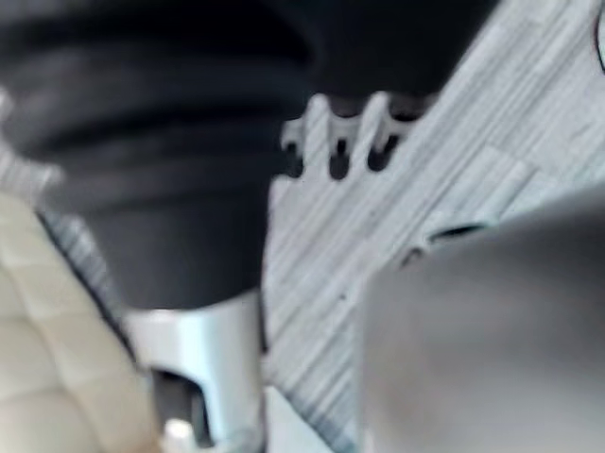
Estimate the real-world distance between point (491, 295) and point (141, 343). (Unit: m) Number only.
0.080
Estimate the real-world distance between point (561, 372) and point (583, 204). (Unit: m) Number only.
0.040
Estimate the real-world distance between point (504, 154) and point (482, 339). (Unit: m) Number only.
0.576
Report the depth value at point (141, 343). (Unit: m) Number only.
0.062
Is point (561, 372) less than 0.1m away from where the picture was taken?
Yes
I want the depth gap: how far behind point (491, 295) is point (504, 154)? (Unit: m) Number only.
0.439
depth from camera for point (482, 339)
(Unit: m) Number only.
0.066
